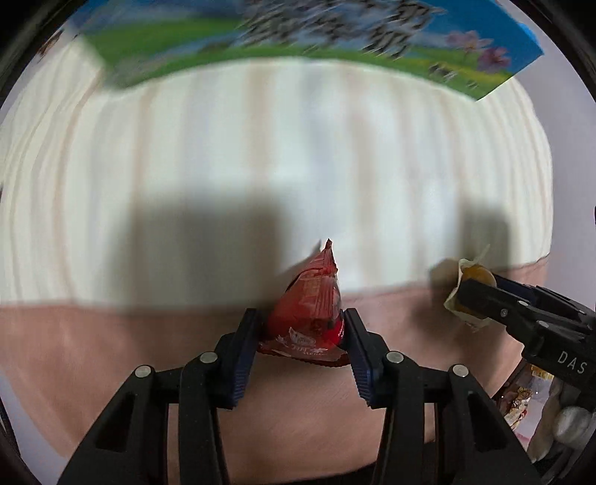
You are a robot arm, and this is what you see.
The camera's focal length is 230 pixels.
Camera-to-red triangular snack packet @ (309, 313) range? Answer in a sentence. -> The distance between the lens and the red triangular snack packet @ (309, 313) is 93 millimeters.
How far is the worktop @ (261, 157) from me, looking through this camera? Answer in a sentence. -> In camera coordinates, the worktop @ (261, 157) has a depth of 116 millimeters.
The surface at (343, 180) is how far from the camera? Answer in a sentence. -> The surface at (343, 180) is at a depth of 123 millimeters.
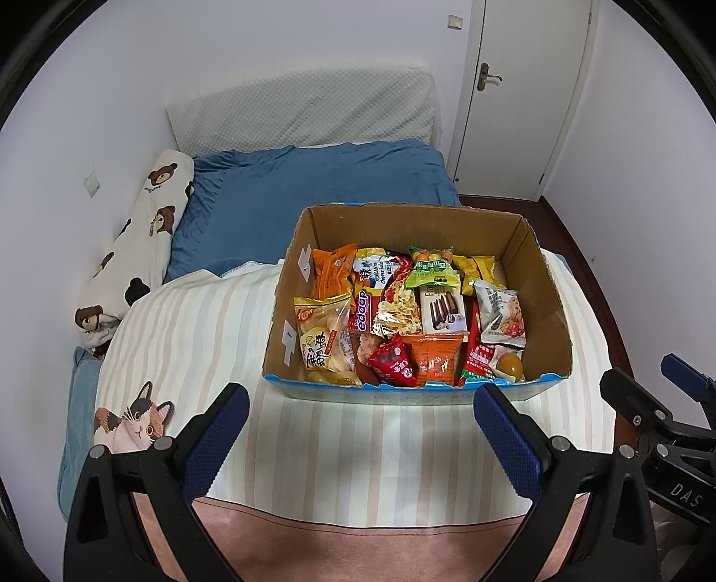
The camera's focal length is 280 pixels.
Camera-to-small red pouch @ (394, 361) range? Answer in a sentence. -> The distance between the lens and the small red pouch @ (394, 361) is 307 millimeters.
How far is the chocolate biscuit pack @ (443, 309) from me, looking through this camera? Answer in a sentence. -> In camera coordinates, the chocolate biscuit pack @ (443, 309) has a depth of 367 millimeters.
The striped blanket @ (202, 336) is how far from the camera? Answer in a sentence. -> The striped blanket @ (202, 336) is at a depth of 372 millimeters.
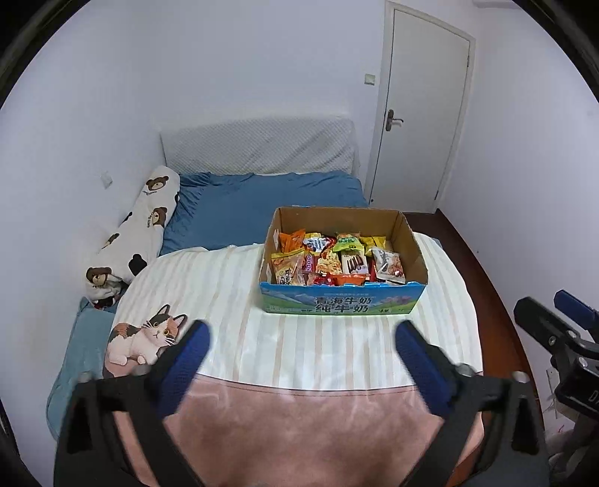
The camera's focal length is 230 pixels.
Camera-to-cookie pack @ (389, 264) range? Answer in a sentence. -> The distance between the lens and the cookie pack @ (389, 264) is 512 millimeters.
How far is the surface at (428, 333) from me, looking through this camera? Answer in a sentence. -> In camera coordinates, the surface at (428, 333) has a depth of 431 millimeters.
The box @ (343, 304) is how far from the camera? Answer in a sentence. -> The box @ (343, 304) is at a depth of 450 millimeters.
